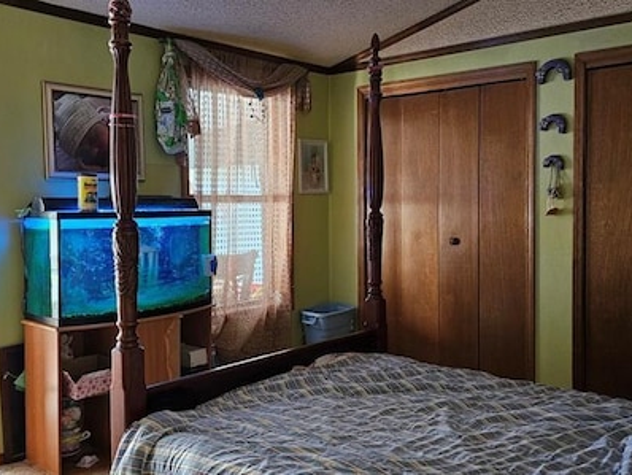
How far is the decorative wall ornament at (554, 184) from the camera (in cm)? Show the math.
Edge pixels: (553, 154), (553, 215)
Physical size ≈ 32.8 cm
Apparent size = 215 - 154 = 61 px
Focal length ≈ 710 px
Depth = focal length * physical size / apparent size = 710 * 32.8 / 61 = 381.8 cm
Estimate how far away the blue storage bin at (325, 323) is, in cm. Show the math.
Edge pixels: (302, 327), (356, 313)
Physical size ≈ 36.0 cm
Apparent size = sqrt((356 - 302)^2 + (327 - 313)^2) = 56 px
Depth = focal length * physical size / apparent size = 710 * 36.0 / 56 = 456.4 cm
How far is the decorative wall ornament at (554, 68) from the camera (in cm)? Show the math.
Edge pixels: (536, 73), (572, 68)
Physical size ≈ 19.4 cm
Apparent size = sqrt((572 - 536)^2 + (73 - 68)^2) = 36 px
Depth = focal length * physical size / apparent size = 710 * 19.4 / 36 = 382.6 cm
